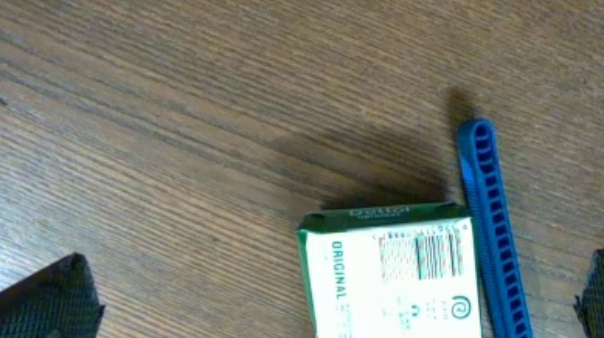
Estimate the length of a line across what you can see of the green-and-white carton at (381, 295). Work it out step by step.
True span: about 5.3 cm
Edge pixels: (307, 301), (478, 289)
Span in the image = sqrt((478 - 307)^2 + (301 - 289)^2) = 171 px
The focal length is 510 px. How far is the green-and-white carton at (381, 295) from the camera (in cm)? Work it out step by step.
Depth = focal length * true span / span in the image = 510 * 5.3 / 171 = 15.8 cm
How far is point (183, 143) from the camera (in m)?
0.181
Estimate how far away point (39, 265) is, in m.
0.182
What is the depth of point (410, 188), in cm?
18.2
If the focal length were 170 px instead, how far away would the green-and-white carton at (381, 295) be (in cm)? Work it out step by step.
Depth = focal length * true span / span in the image = 170 * 5.3 / 171 = 5.3 cm
